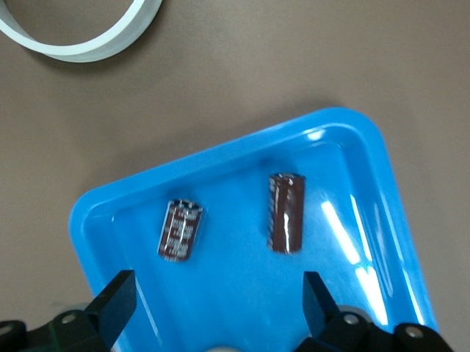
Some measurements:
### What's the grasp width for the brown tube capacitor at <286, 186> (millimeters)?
26 mm

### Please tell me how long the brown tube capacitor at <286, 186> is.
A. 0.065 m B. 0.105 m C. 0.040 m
A.

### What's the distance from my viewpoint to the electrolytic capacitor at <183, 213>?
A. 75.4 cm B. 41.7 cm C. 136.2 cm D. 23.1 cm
D.

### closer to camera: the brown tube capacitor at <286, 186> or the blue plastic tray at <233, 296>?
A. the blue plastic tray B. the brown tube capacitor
B.

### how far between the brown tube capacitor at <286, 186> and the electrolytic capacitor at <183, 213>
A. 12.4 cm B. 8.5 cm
B.

